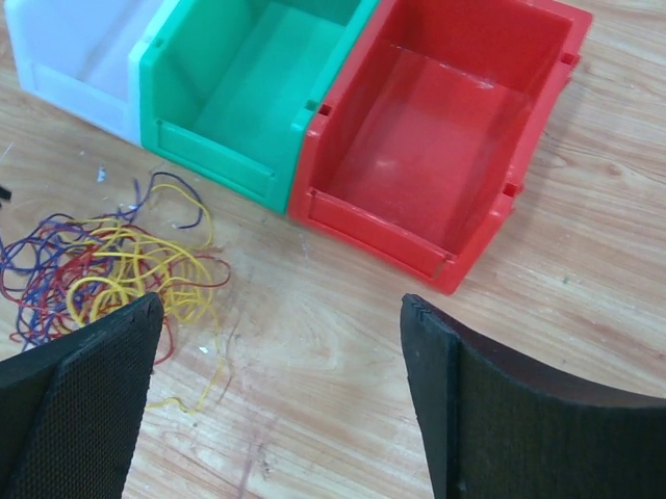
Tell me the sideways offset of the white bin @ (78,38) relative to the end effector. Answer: Left by 17.9 cm.
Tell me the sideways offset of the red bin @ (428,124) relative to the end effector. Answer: Right by 10.2 cm.
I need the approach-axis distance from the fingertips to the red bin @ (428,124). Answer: 20.6 cm.
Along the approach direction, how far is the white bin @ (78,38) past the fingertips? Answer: 28.8 cm.
